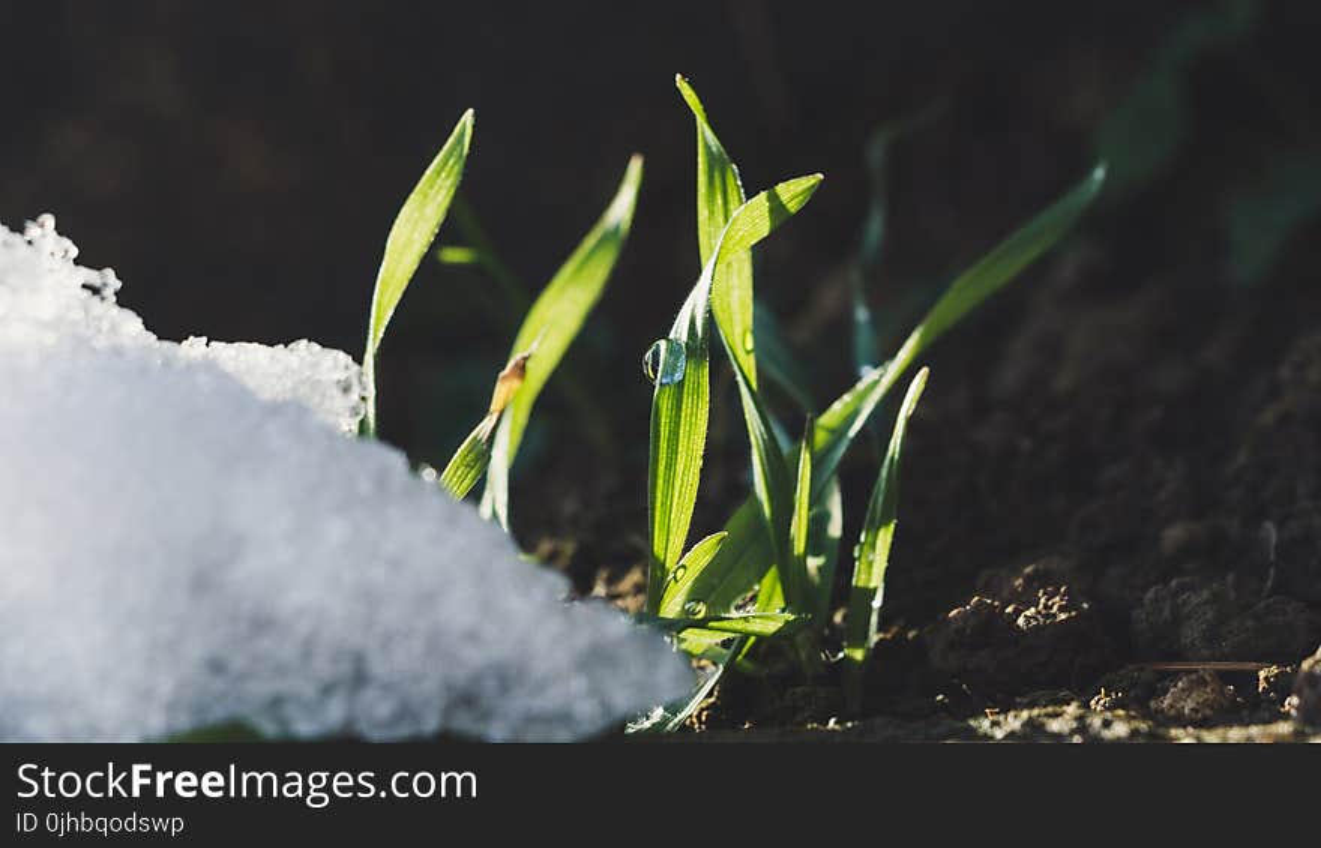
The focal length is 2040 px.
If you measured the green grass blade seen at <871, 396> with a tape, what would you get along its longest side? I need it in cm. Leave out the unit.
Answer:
7.4
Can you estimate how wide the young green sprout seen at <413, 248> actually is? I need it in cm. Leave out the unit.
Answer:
0.5
